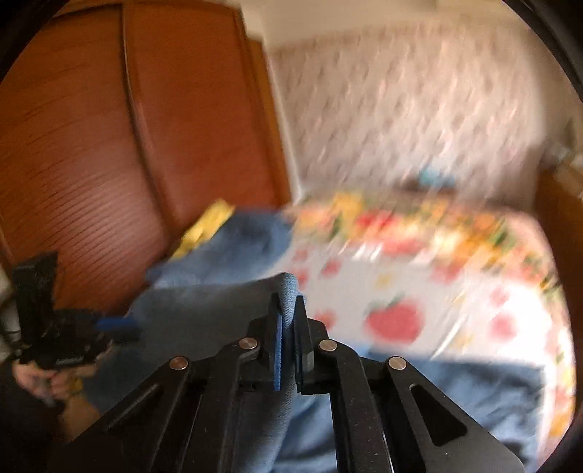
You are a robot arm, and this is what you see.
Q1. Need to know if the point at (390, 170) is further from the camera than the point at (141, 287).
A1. yep

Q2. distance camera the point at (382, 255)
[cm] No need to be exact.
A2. The estimated depth of the point at (382, 255) from the camera is 37 cm.

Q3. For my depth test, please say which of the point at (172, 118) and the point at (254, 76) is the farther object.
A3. Between the point at (172, 118) and the point at (254, 76), the object deeper in the scene is the point at (254, 76).

